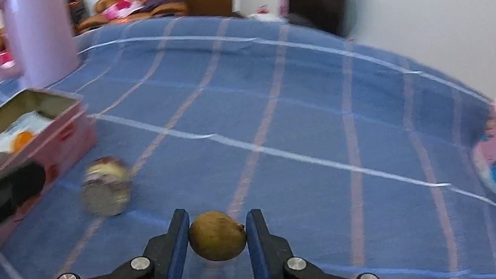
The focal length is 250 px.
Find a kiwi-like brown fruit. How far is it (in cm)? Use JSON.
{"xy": [215, 235], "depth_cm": 10.7}
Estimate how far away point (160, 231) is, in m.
0.154
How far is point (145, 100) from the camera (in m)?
0.282
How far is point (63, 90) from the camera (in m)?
0.331
